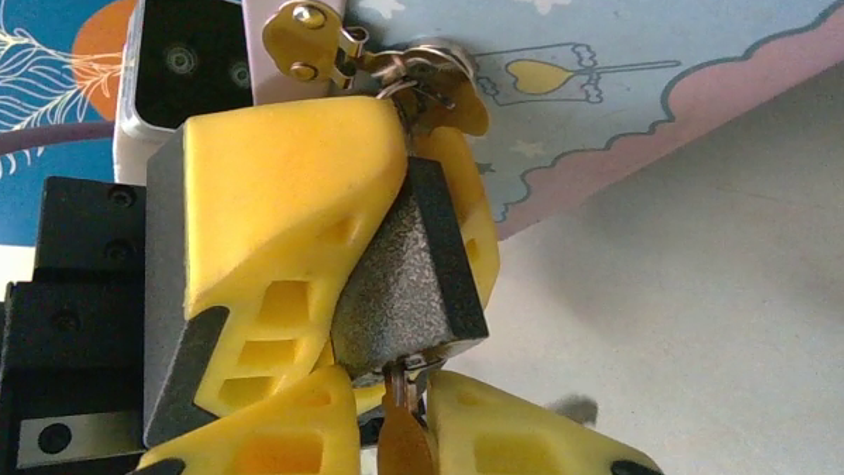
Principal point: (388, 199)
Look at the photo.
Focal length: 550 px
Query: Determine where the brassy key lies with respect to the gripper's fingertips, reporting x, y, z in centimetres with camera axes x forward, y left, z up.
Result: (-1.8, -0.1, -0.1)
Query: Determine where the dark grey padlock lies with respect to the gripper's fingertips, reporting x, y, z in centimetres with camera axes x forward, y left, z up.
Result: (-1.6, 0.0, 2.2)
